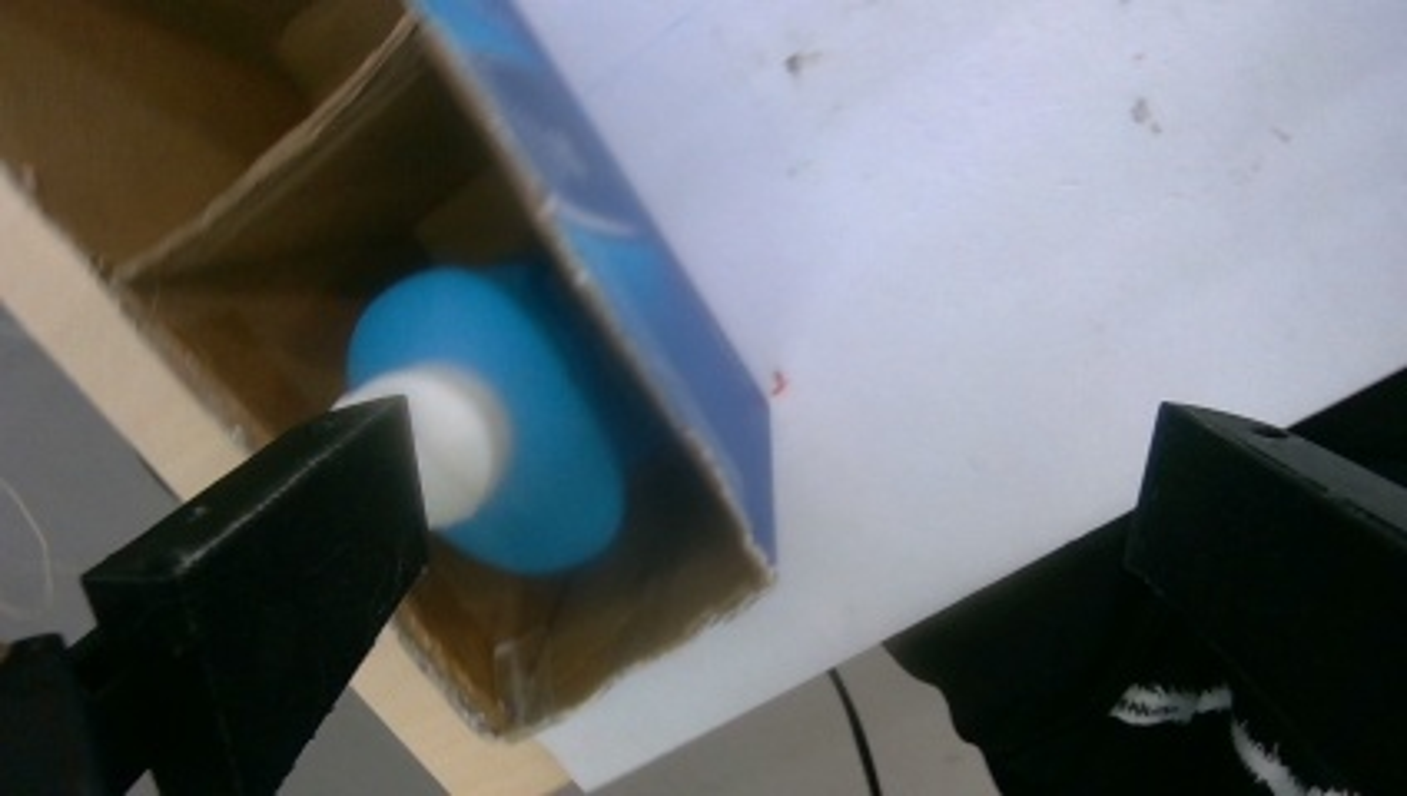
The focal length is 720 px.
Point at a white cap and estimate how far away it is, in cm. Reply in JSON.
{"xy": [456, 409], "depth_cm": 14.2}
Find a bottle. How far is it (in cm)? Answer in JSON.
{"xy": [472, 343], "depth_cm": 16.2}
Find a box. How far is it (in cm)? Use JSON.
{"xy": [280, 150], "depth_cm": 15.4}
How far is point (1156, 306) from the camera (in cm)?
31.6
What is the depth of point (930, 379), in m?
0.33
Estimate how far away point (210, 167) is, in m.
0.22
